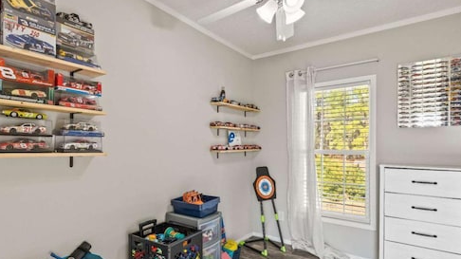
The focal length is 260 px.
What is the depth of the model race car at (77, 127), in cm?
169.2
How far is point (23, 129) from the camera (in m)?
1.466
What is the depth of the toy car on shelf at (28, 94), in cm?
144.5
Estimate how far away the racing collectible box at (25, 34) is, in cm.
140.6
